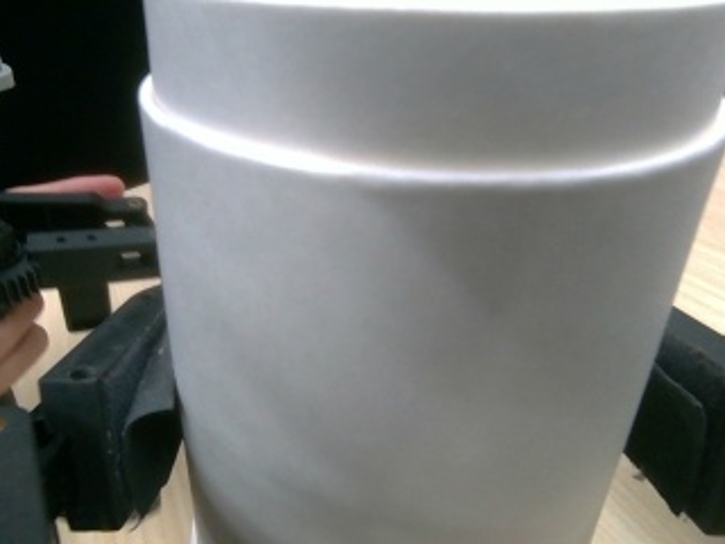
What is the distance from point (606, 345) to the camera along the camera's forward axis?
0.170 feet

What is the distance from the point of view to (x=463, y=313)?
45 mm

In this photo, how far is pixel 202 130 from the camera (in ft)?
0.15

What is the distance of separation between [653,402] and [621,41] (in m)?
0.06

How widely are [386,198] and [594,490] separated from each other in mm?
53

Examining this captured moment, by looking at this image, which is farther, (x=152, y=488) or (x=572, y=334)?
(x=152, y=488)

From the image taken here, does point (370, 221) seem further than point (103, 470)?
No

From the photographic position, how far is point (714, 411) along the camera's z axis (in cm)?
6.9

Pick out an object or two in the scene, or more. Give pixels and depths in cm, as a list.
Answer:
- cup wall [429, 375]: 4.8 cm

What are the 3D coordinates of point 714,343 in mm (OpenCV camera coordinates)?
(52, 11, 75)

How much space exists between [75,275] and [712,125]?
0.19 m

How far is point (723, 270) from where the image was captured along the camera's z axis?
30.5 centimetres

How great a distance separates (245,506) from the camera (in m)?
0.06

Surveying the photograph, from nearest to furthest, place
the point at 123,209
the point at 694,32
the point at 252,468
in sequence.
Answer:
1. the point at 694,32
2. the point at 252,468
3. the point at 123,209

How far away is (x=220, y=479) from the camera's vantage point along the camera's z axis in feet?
0.21

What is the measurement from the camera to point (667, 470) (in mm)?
76

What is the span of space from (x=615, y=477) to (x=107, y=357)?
214mm

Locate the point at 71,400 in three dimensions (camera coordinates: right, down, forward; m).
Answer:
(-0.038, 0.017, 0.063)
